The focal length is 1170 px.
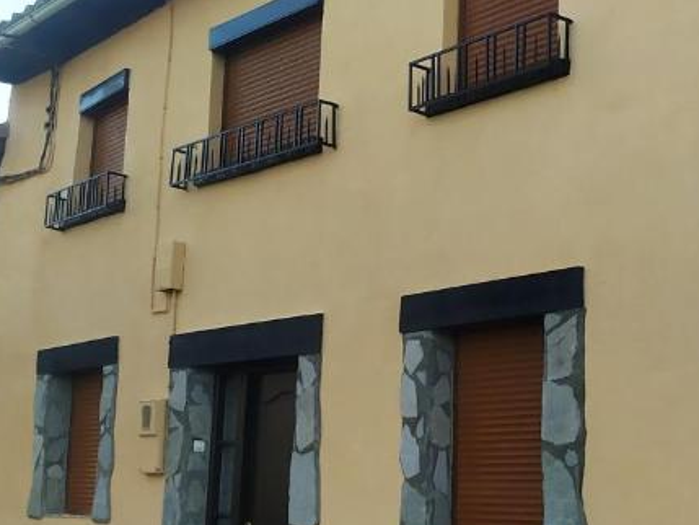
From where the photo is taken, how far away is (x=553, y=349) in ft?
19.7

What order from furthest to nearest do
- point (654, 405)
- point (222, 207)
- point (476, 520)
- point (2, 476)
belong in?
point (2, 476), point (222, 207), point (476, 520), point (654, 405)

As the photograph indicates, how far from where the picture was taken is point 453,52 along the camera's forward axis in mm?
7071

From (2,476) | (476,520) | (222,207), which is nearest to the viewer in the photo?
(476,520)

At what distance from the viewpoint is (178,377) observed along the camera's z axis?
8.81 m

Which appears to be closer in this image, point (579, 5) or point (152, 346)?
point (579, 5)

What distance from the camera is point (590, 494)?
5724mm

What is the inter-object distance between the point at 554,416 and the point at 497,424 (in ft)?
1.92

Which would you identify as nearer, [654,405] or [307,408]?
[654,405]

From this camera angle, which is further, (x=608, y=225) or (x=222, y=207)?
(x=222, y=207)

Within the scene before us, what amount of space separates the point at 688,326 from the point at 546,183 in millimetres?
1241

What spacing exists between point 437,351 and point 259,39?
10.7 feet

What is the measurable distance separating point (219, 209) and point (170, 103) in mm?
1312

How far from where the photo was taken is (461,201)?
6.74 m

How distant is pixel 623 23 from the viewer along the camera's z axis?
19.8 feet

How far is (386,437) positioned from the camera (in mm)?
6955

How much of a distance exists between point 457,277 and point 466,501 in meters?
1.28

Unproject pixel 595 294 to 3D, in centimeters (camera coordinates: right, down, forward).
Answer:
(125, 16, 589)

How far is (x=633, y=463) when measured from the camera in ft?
18.2

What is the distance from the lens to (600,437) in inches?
225

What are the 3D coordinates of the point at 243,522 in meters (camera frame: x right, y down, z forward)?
(-0.75, 1.87, 8.45)

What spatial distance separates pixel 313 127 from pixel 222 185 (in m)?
1.08

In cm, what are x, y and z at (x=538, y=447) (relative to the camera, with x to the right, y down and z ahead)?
(102, 100, 622)
